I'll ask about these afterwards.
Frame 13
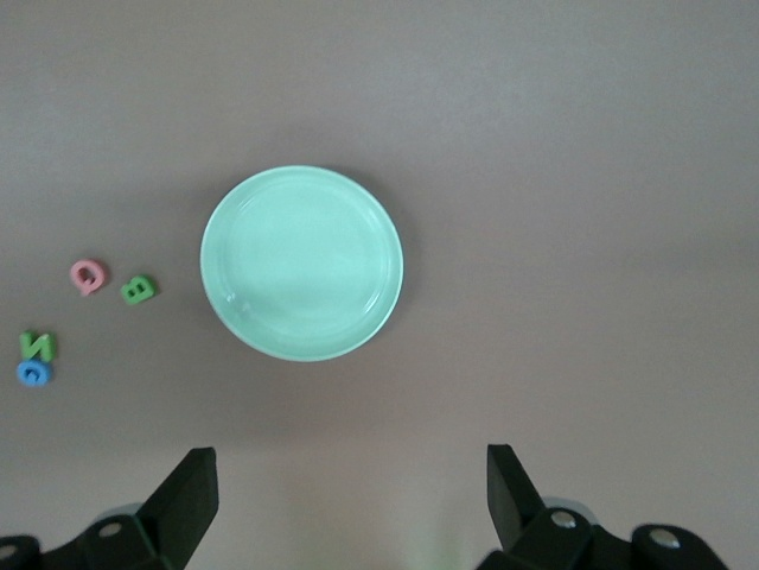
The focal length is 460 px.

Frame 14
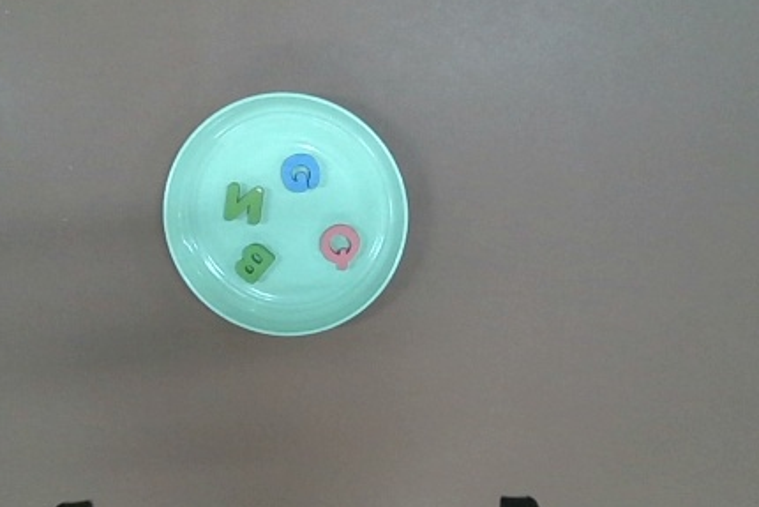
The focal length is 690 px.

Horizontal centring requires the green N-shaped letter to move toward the right.
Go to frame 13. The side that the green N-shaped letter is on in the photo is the left.
